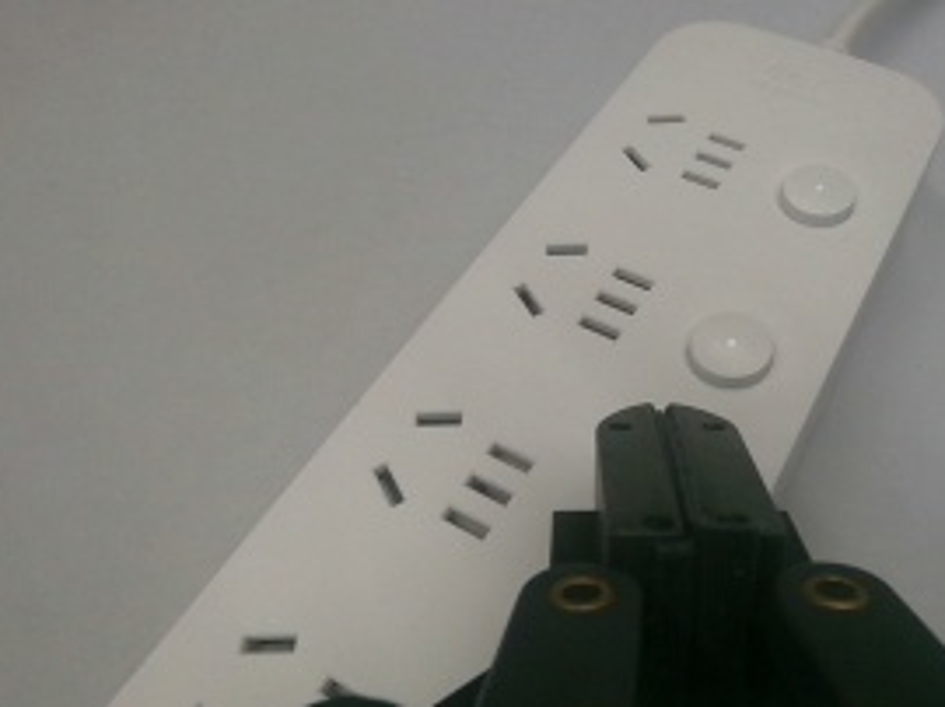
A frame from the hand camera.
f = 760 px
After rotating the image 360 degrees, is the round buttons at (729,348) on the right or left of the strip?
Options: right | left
right
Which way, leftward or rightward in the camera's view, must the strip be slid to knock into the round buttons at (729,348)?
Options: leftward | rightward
rightward
